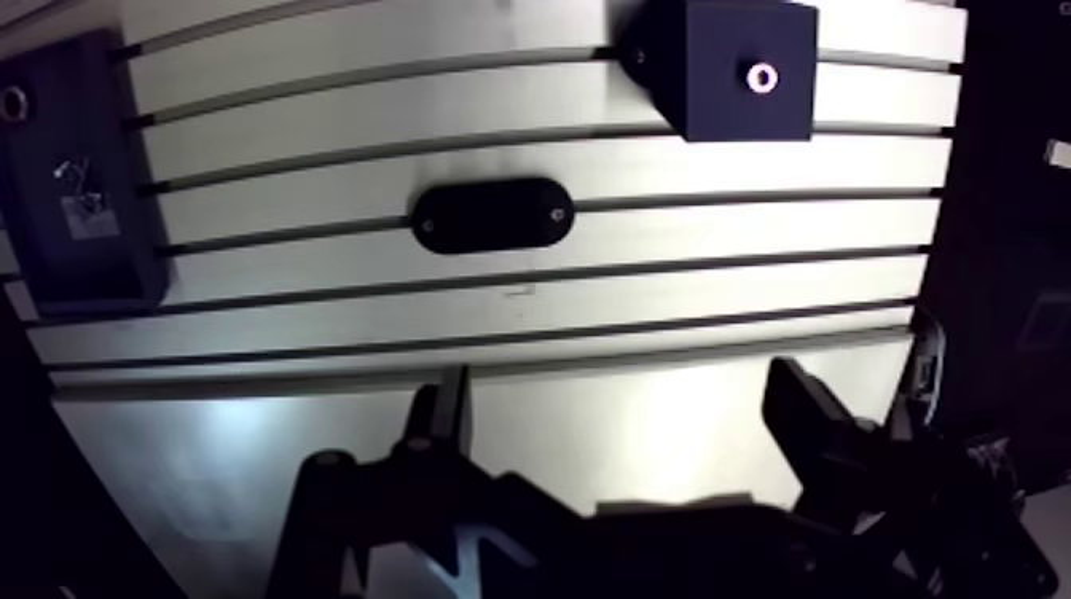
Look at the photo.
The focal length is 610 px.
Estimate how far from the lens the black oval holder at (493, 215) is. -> 0.382 meters
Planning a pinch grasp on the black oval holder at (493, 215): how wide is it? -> 0.045 meters
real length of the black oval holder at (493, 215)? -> 0.105 meters
